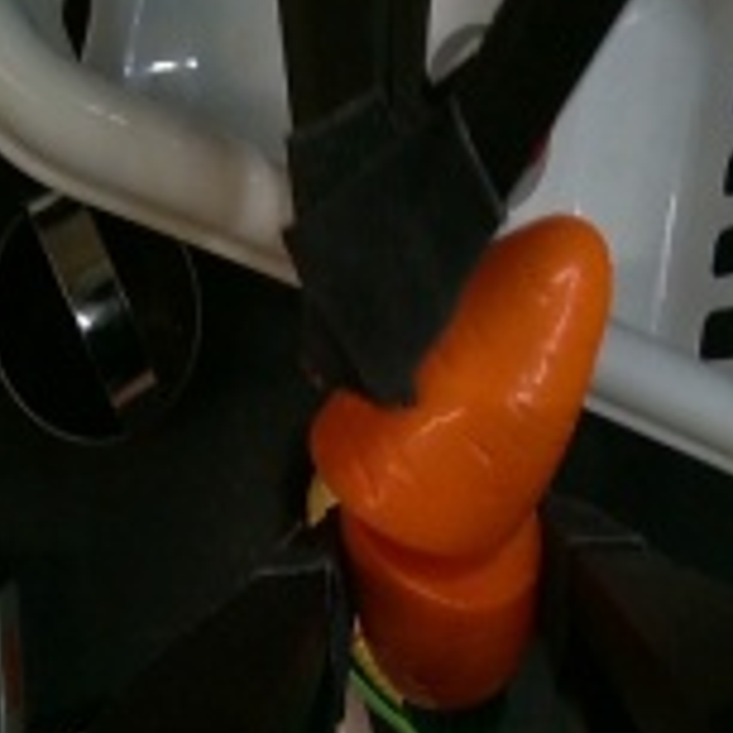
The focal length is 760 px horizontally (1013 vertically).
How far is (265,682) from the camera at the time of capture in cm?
8.4

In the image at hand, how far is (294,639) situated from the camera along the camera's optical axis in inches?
3.68

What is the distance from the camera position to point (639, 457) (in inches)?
11.56

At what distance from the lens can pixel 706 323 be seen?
280 mm

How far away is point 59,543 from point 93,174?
0.115 m

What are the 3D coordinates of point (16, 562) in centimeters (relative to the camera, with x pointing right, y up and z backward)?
(-10.3, -4.4, -22.4)

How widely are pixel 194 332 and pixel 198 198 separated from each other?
72 millimetres

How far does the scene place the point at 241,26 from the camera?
10.19 inches

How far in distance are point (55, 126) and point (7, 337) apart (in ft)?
0.256

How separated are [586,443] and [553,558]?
17.7cm

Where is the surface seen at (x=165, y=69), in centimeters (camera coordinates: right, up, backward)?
(-6.4, 7.1, -25.0)

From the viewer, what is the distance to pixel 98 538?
0.231 m

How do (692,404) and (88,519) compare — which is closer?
(692,404)

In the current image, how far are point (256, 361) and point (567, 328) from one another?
166 mm

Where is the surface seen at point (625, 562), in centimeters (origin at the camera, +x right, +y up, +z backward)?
(3.7, -2.1, -10.4)

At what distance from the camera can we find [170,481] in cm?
23.8

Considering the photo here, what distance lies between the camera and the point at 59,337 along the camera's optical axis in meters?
0.205

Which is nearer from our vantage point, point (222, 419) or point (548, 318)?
point (548, 318)

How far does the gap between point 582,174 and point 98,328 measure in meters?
0.192

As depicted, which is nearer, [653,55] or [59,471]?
[59,471]

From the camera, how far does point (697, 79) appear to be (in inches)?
12.14

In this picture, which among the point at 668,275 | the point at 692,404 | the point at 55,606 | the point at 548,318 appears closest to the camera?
the point at 548,318

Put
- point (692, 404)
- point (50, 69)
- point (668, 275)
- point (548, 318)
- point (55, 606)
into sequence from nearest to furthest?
point (548, 318) < point (50, 69) < point (692, 404) < point (55, 606) < point (668, 275)
